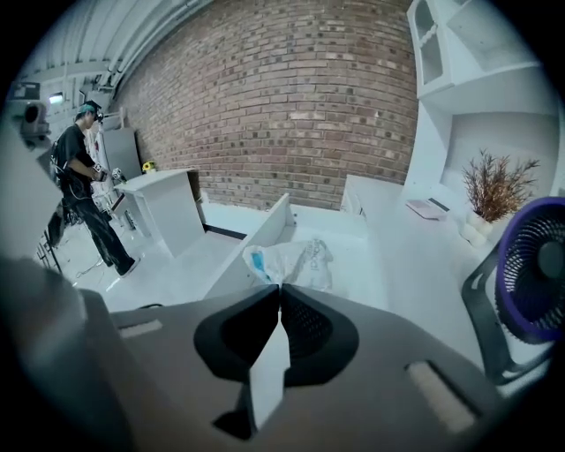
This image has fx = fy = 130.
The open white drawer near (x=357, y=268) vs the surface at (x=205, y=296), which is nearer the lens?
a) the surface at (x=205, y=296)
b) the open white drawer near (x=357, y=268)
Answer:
a) the surface at (x=205, y=296)
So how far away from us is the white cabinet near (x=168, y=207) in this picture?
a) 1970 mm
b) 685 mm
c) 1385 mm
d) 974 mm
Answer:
d) 974 mm
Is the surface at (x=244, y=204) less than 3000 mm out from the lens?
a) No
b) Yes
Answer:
b) Yes
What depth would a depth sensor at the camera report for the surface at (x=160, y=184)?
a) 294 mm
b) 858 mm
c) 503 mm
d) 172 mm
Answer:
b) 858 mm
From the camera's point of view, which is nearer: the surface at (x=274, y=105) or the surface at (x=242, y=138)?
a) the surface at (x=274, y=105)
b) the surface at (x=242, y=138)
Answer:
a) the surface at (x=274, y=105)
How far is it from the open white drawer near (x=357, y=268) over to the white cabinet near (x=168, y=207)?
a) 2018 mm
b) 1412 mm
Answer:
b) 1412 mm
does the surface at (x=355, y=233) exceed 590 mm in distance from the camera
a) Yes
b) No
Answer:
b) No
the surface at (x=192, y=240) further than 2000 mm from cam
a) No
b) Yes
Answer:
a) No
